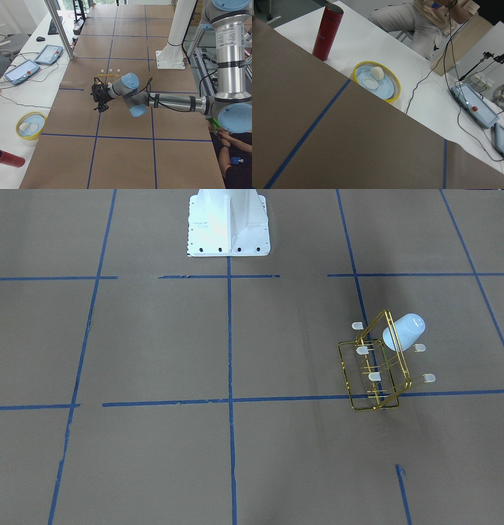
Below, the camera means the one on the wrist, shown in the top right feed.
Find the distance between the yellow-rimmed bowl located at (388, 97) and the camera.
Around 76.0 cm
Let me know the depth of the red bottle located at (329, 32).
Around 66.2 cm
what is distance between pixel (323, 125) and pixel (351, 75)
Around 31.4 cm
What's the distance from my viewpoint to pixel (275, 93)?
Around 47.5 cm
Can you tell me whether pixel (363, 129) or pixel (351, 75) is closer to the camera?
Pixel (363, 129)
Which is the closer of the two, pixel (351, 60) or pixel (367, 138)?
Pixel (367, 138)
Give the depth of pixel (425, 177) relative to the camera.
Around 52.4 cm
